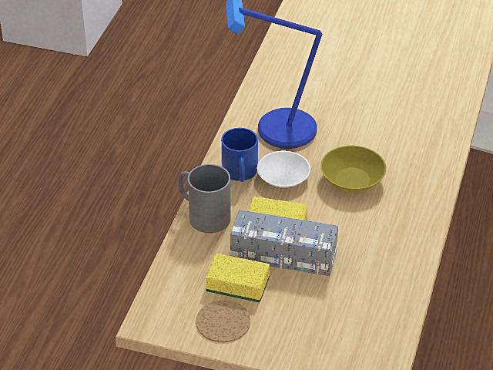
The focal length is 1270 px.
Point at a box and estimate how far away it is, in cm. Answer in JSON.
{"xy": [284, 242], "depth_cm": 238.2}
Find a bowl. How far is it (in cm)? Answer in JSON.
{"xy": [353, 168], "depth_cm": 263.3}
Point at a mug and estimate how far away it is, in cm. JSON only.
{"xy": [239, 153], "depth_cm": 256.1}
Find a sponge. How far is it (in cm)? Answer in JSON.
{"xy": [237, 277], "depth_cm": 235.6}
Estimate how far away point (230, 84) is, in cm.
432.7
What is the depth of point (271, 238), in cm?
238.9
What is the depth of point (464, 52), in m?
2.94
